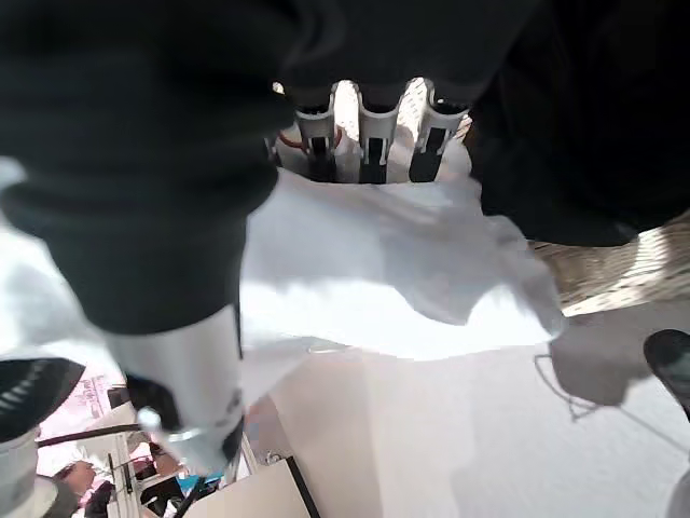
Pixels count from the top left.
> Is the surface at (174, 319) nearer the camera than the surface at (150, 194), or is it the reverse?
the surface at (150, 194)
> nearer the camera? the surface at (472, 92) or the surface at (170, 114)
the surface at (170, 114)
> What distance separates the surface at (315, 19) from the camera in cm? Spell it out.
seven centimetres
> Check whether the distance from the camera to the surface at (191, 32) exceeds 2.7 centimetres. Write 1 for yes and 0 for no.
1
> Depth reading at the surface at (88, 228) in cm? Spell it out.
seven centimetres
